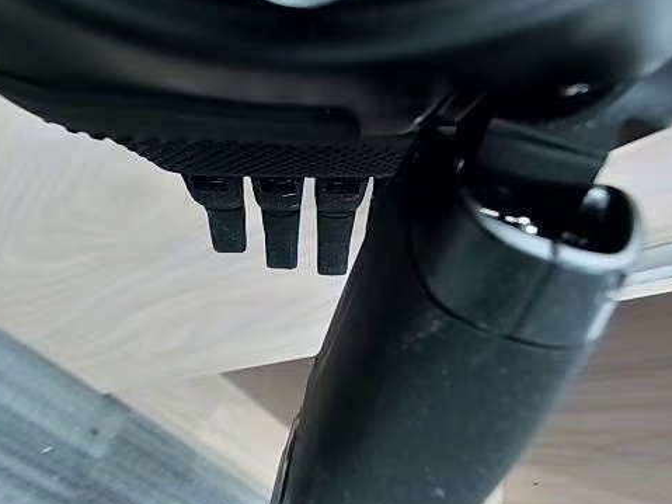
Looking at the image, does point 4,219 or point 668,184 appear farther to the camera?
point 4,219

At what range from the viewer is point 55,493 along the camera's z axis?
21.27 inches

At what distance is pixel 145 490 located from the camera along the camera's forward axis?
62.8cm

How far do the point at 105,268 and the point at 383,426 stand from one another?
35.4 centimetres

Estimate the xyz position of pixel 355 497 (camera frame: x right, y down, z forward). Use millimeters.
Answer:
(3, 40, 71)

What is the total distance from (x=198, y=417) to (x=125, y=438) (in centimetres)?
10.6

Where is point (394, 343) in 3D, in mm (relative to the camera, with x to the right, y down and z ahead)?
(8, 12, 57)

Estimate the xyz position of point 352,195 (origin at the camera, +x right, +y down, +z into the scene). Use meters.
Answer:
(0.005, -0.016, 0.123)

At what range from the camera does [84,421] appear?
0.586m

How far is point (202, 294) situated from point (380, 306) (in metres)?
0.303

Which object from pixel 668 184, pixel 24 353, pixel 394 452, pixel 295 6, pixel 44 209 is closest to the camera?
pixel 295 6

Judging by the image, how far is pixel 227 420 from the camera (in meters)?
0.678

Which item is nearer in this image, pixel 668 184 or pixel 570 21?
pixel 570 21

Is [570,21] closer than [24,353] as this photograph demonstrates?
Yes

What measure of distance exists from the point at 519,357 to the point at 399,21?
4.2cm

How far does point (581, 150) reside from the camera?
0.056 m

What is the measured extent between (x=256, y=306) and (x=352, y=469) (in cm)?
26.8

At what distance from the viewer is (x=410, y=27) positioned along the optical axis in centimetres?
4.6

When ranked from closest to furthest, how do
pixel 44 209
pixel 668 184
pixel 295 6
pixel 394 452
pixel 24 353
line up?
pixel 295 6 < pixel 394 452 < pixel 668 184 < pixel 44 209 < pixel 24 353

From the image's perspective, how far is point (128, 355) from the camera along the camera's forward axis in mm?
501

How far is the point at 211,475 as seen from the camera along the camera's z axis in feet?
2.334

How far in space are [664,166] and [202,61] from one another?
7.12 inches

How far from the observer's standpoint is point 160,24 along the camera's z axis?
1.74 inches
